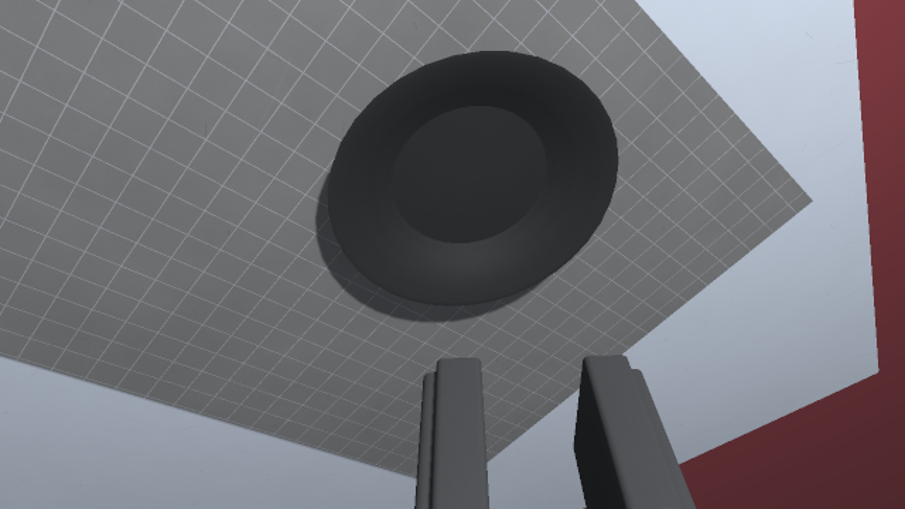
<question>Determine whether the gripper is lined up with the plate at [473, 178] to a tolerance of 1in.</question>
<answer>No</answer>
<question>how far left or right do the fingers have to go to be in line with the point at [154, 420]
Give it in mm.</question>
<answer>That's 206mm to the left.</answer>
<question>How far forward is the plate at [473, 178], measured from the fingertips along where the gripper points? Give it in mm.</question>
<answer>220mm forward.</answer>
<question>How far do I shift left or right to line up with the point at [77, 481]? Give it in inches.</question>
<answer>My estimate is 10.6in to the left.</answer>
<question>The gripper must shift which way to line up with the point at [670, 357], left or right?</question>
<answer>Looks like right.</answer>
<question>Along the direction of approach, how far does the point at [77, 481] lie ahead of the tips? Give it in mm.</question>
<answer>204mm or so.</answer>
